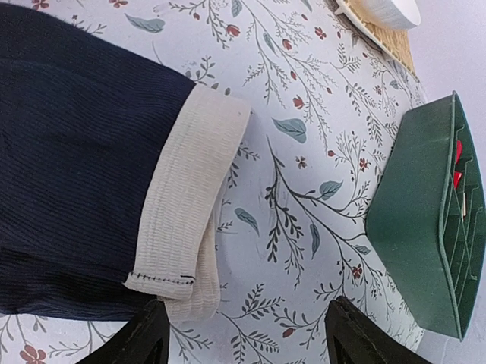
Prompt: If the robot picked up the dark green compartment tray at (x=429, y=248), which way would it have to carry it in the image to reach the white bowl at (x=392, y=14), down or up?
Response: Up.

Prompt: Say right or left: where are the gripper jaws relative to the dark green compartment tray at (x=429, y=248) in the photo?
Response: Left.

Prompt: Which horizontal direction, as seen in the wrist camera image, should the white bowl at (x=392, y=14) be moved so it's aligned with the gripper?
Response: Left.

